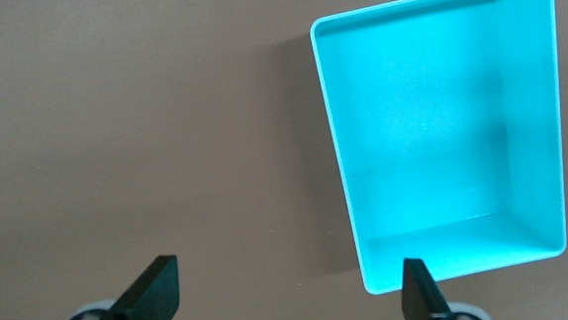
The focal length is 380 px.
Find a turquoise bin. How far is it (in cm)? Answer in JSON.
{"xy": [440, 80], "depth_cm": 48.7}
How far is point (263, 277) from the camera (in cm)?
55.0
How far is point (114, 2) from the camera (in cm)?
45.2
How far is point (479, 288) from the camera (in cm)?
56.7
